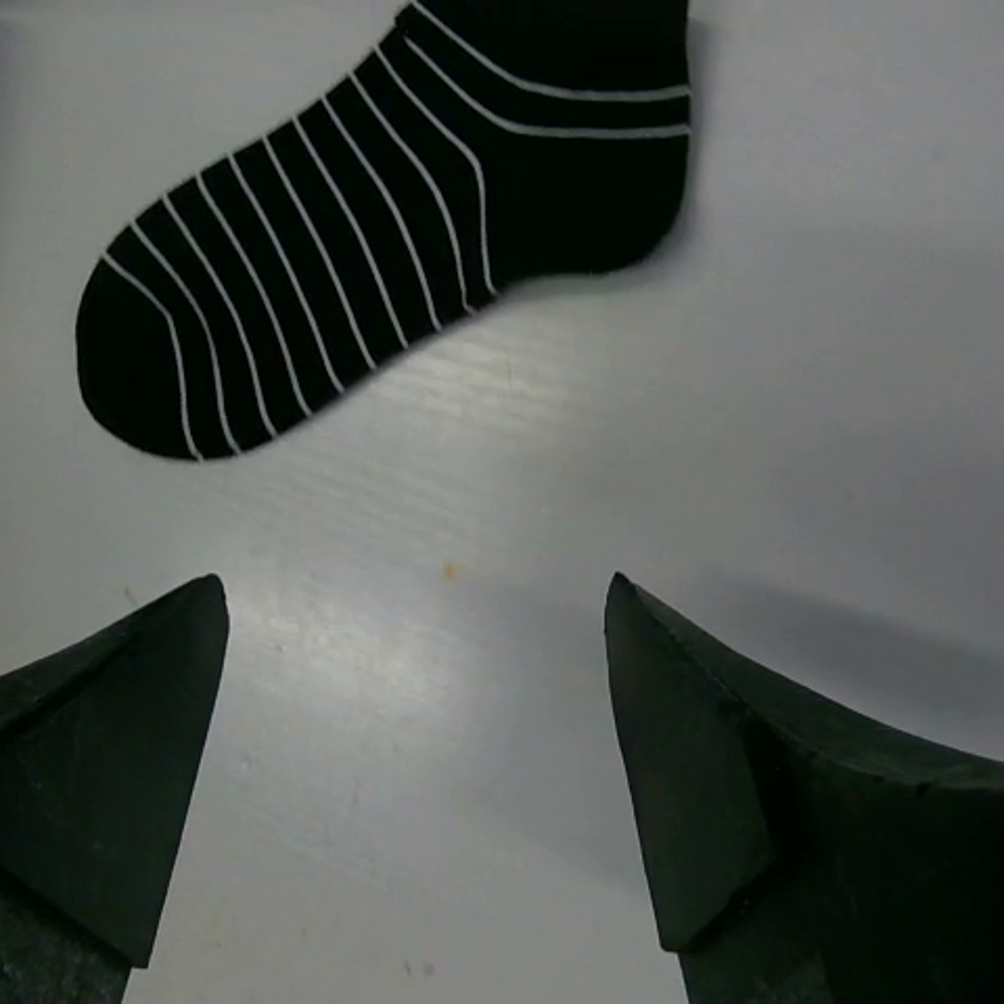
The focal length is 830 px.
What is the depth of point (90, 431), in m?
0.262
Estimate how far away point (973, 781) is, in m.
0.061
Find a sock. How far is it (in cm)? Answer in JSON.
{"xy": [492, 155], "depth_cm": 21.4}
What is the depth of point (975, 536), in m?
0.194
